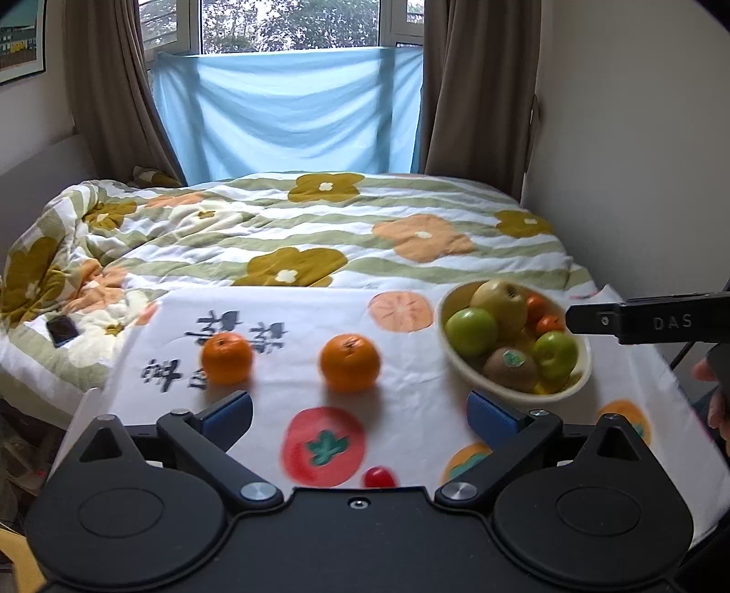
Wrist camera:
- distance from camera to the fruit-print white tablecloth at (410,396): 13.2 inches
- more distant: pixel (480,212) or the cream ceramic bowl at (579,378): Pixel (480,212)
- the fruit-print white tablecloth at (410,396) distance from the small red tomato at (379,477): 4.2 inches
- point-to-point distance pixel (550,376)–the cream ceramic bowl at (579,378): 1.5 inches
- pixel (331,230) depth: 38.0 inches
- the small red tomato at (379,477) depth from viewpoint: 9.7 inches
